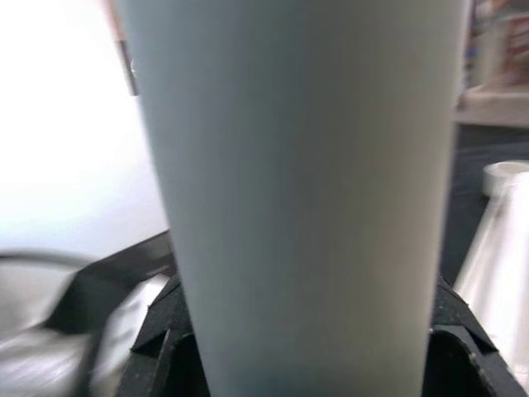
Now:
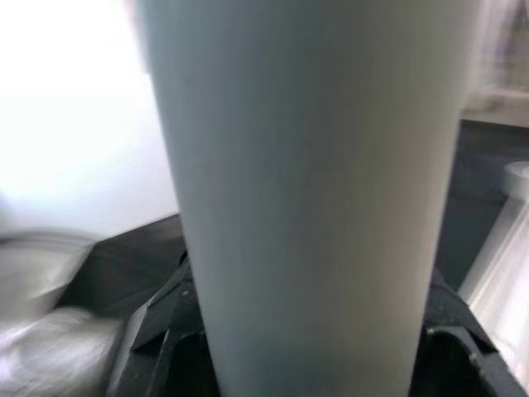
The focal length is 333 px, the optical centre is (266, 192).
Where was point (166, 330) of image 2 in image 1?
on the gripper
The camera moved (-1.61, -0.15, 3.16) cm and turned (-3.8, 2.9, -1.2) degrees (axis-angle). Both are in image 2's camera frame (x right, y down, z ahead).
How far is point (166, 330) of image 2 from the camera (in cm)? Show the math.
Match in image 1: it moves with the camera, so can't triangulate
Depth ≈ 6.0 cm
